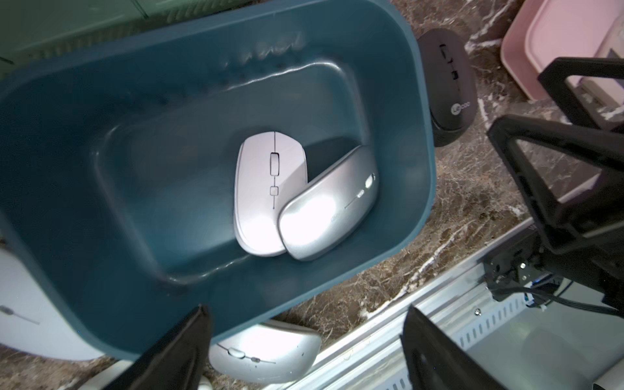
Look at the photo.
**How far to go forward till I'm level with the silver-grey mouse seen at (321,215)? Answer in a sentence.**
It's 8.0 cm.

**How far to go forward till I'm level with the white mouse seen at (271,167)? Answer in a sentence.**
It's 9.9 cm.

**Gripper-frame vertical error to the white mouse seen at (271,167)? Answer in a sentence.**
The TCP, moving up or down in the tool frame to center on the white mouse seen at (271,167), needs to go 2.9 cm up.

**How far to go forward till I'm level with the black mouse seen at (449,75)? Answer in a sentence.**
It's 15.6 cm.

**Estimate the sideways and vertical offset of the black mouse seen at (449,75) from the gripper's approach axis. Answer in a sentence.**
The gripper should go 12.9 cm to the right and 8.9 cm up.

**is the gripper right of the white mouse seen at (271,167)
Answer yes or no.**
Yes.

